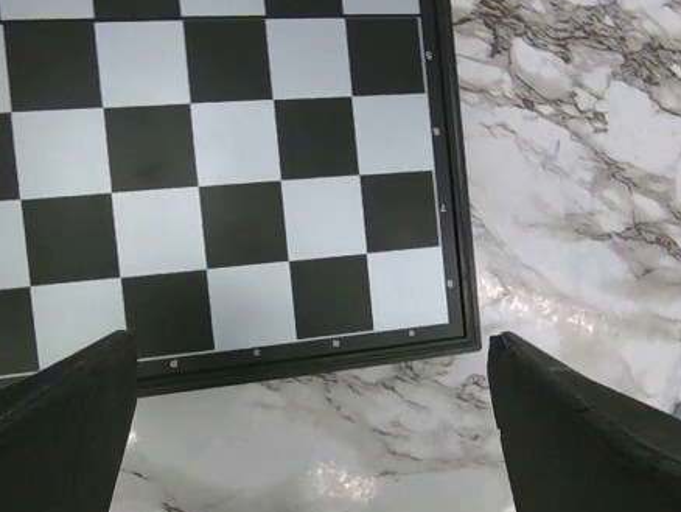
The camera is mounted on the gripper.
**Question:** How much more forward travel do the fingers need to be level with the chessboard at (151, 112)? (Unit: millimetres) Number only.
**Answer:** 133

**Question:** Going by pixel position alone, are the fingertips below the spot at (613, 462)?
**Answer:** no

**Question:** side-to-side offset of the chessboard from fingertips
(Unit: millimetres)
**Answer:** 73 left

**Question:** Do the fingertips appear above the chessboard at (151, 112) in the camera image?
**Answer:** no

